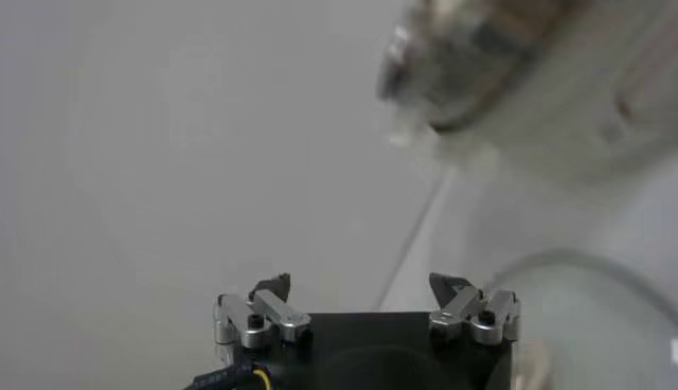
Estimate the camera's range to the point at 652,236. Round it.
roughly 0.28 m
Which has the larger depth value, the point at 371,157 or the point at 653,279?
the point at 371,157
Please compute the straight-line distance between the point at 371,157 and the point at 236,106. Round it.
roughly 0.26 m
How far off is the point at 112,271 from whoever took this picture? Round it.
roughly 0.66 m
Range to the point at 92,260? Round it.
roughly 0.65 m
